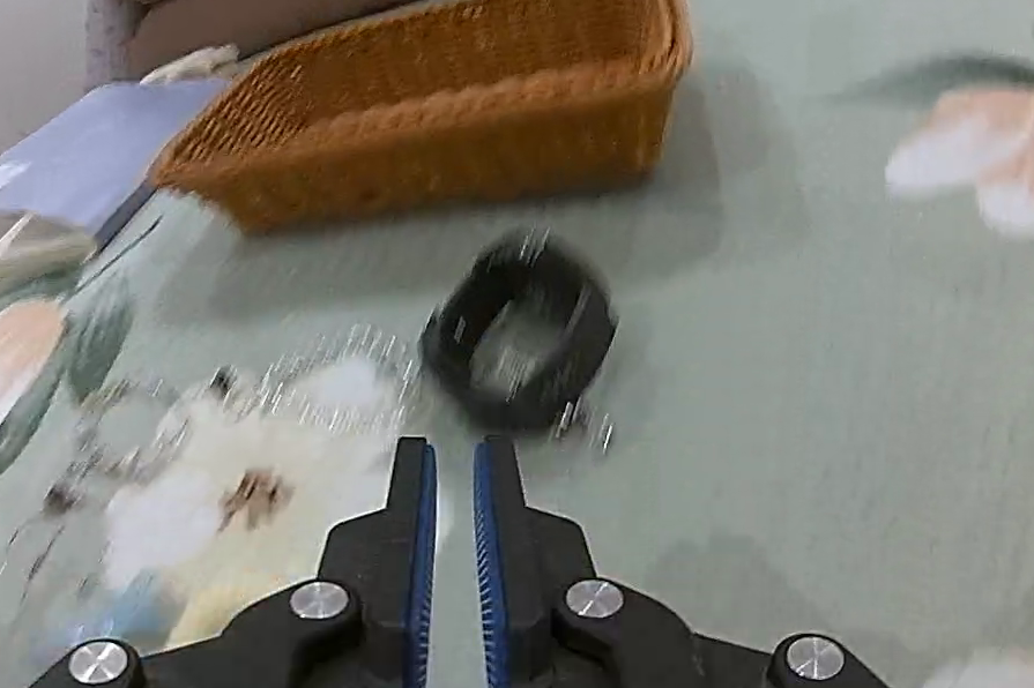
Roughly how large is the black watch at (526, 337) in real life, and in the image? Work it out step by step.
True span ≈ 6.1 cm
Opposite edges: (467, 412), (585, 264)
Apparent span = √((585 - 467)² + (412 - 264)²) = 189 px
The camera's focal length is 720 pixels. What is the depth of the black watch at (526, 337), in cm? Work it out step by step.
Depth = focal length · true span / apparent span = 720 · 6.1 / 189 = 23.2 cm
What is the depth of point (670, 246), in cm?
28.0
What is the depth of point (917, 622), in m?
0.13
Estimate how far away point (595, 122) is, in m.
0.29
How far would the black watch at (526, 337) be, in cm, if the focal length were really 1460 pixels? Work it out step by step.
Depth = focal length · true span / apparent span = 1460 · 6.1 / 189 = 47.1 cm
